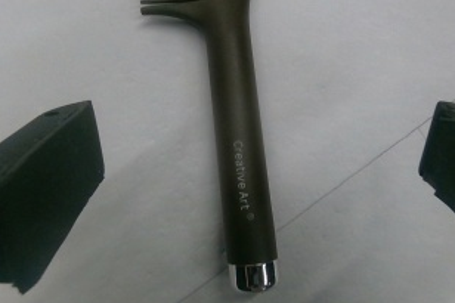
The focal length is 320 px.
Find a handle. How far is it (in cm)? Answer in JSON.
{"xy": [248, 218], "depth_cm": 11.8}
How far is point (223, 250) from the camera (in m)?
0.132
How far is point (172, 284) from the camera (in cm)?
12.8
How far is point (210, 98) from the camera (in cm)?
13.8
